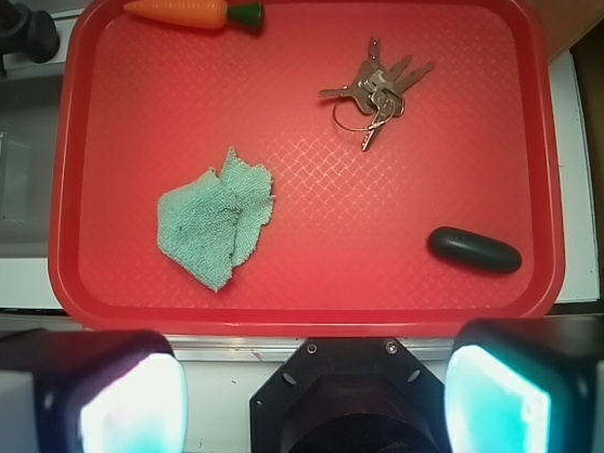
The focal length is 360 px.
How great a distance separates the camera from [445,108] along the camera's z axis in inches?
12.10

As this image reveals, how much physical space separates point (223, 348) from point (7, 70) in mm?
350

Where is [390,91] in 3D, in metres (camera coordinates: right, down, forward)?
(0.077, -0.116, 0.305)

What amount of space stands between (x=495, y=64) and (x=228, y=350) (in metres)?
0.342

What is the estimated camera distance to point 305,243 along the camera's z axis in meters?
0.300

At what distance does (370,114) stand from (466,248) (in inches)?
5.39

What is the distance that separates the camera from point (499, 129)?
1.002 feet

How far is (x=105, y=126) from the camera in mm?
312

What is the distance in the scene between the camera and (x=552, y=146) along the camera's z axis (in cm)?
28.7

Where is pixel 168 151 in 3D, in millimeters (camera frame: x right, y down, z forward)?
(-117, -66, 310)

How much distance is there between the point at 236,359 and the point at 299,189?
0.152 meters

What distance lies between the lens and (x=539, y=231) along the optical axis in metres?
0.292

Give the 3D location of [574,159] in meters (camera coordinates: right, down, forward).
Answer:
(0.246, -0.060, 0.308)

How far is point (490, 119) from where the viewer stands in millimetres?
306

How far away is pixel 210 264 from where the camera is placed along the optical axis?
0.279 metres

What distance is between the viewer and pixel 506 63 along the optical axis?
31.0 cm

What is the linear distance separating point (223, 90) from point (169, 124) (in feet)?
0.185

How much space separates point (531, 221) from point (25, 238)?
455 mm
